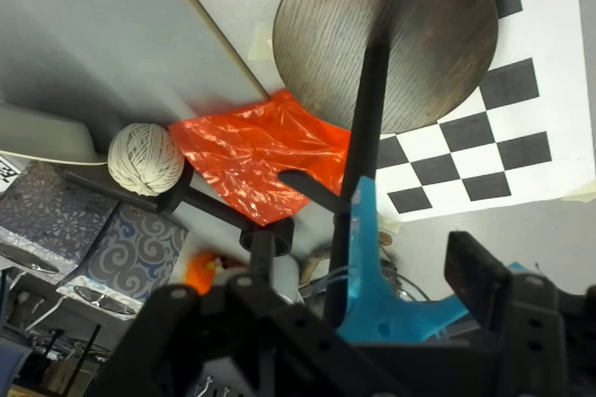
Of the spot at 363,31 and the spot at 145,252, the spot at 145,252 is higher.
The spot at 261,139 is 2.7 cm above the work surface.
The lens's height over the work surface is 30.4 cm.
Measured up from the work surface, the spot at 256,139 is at 2.8 cm.
